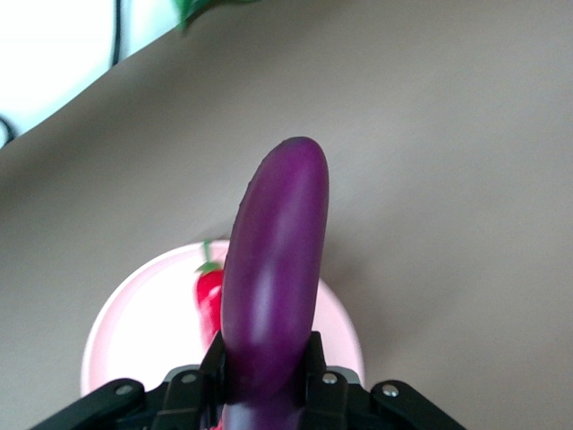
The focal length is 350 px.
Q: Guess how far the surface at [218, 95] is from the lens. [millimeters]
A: I'd estimate 268 millimeters.
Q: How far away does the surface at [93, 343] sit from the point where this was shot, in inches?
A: I'd say 9.6 inches.
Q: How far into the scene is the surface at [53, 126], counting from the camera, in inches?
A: Somewhere near 10.6 inches.
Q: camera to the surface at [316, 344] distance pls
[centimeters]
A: Around 14.5 centimeters.
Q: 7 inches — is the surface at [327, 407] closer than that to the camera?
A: yes
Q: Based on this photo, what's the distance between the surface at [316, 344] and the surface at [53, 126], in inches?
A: It comes to 10.4 inches.
